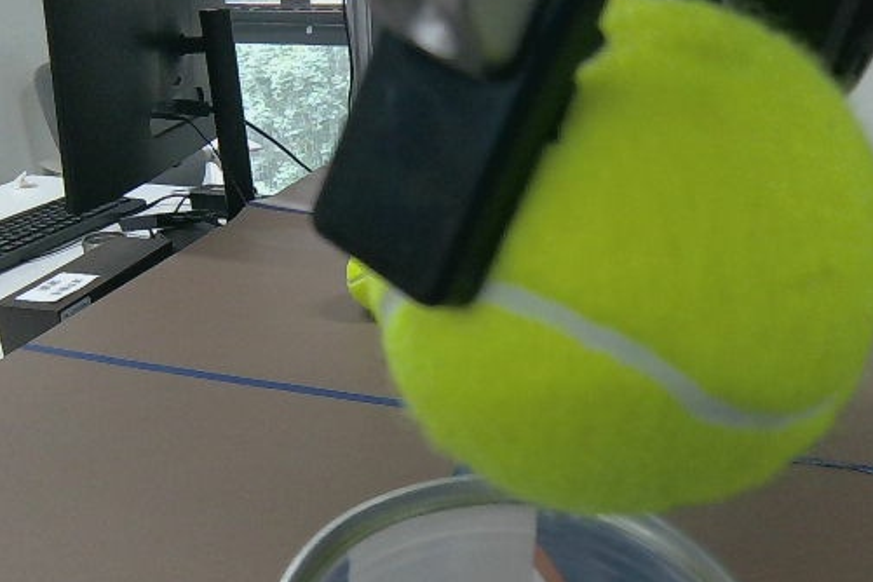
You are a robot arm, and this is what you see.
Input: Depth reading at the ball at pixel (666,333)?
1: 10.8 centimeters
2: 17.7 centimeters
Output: 1
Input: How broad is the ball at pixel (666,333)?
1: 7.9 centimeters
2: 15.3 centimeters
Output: 1
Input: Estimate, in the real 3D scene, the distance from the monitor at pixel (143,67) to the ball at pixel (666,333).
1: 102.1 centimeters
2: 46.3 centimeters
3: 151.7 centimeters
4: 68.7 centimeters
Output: 1
